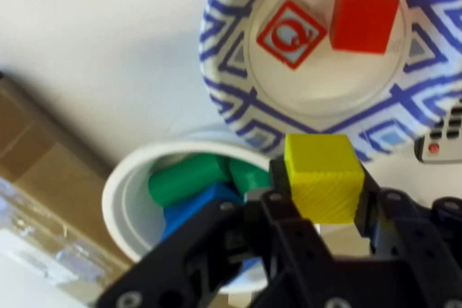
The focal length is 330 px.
the white bowl at x=135, y=212 camera range ... 23.9 cm.
breadth of the yellow block at x=325, y=196 ... 3.2 cm.
camera proximity the patterned bowl at x=328, y=89 vs the red block at x=363, y=21 ... The red block.
dist the patterned bowl at x=328, y=89 to the yellow block at x=325, y=196 ... 10.6 cm.
